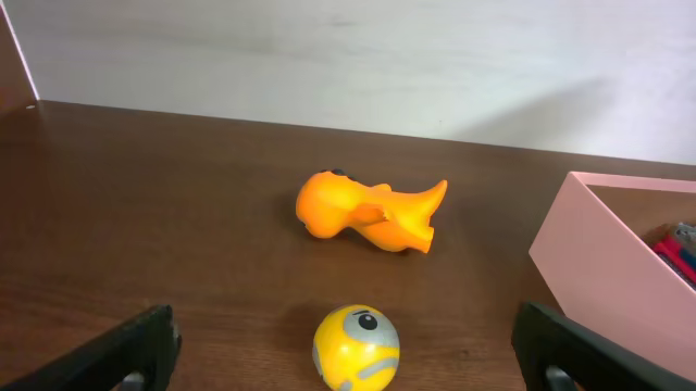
### Measuring distance in pixels from the image's bottom edge, which of the yellow ball or the orange toy is farther?
a: the orange toy
b: the yellow ball
a

### Would it be a mistake to say the yellow ball is farther from the camera than the orange toy?
a: no
b: yes
b

### Would the orange toy need a longer hook than the yellow ball to pull it in to the camera?
a: no
b: yes
b

